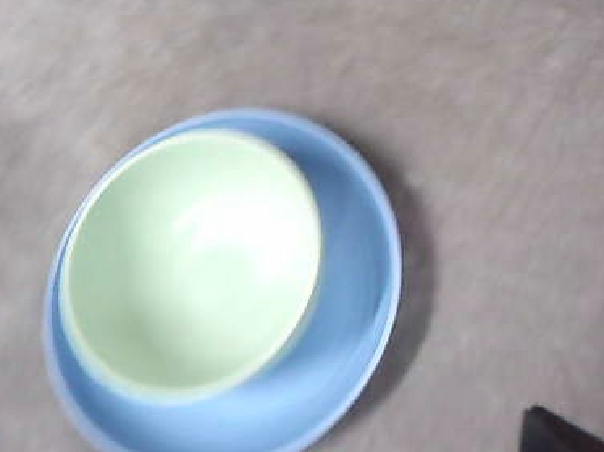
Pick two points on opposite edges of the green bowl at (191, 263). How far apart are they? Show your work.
Actual span ≈ 13.0 cm
Edge pixels: (190, 133), (190, 399)
Apparent span = 399 − 133 = 266 px
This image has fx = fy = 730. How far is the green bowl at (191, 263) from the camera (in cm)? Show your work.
Depth = focal length × actual span / apparent span = 730 × 13.0 / 266 = 35.7 cm
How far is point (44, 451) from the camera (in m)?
0.41
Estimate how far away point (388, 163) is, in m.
0.38
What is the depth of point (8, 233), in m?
0.47
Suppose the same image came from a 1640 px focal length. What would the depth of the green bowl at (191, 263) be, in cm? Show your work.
Depth = focal length × actual span / apparent span = 1640 × 13.0 / 266 = 80.2 cm
